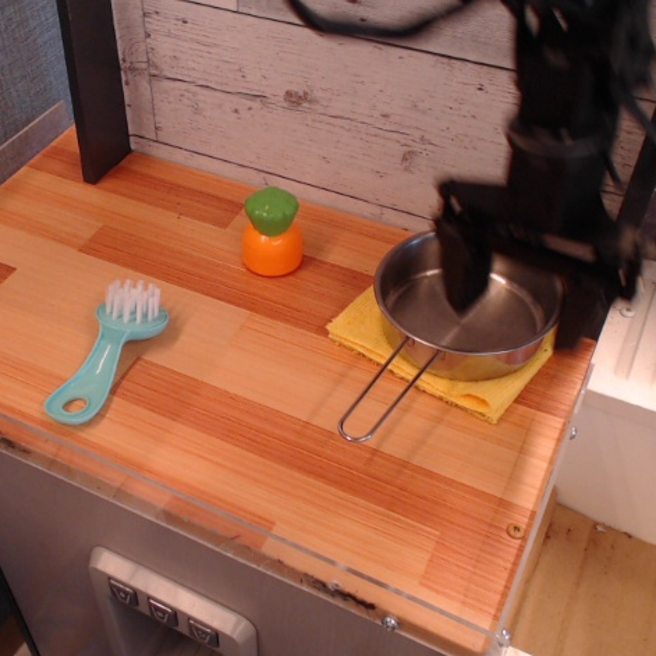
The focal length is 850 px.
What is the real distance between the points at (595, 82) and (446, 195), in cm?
9.7
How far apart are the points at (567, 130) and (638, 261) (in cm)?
6.5
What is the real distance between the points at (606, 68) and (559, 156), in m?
0.037
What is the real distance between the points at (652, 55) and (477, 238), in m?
0.110
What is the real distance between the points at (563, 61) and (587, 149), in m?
0.038
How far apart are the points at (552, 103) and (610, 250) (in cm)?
6.9
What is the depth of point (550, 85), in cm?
33.4
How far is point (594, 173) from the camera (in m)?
0.375
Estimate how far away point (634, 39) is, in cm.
32.0
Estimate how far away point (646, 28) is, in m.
0.320
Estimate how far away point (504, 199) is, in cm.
37.9
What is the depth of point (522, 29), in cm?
33.6
